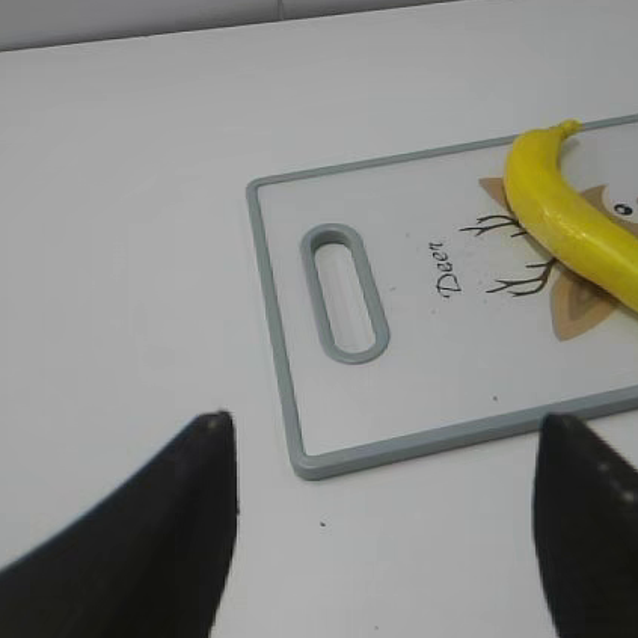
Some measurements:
**do i go right to grab the cutting board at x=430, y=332? Return JSON.**
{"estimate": true}

**Which way must you shift to be aligned with the banana: left or right? Return JSON.**
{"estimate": "right"}

**What's the remaining forward stroke to the cutting board, in inches? Return JSON.**
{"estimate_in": 11.4}

**How far does the hand have to reach forward to get level with the banana, in inches? Return JSON.**
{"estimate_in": 12.6}

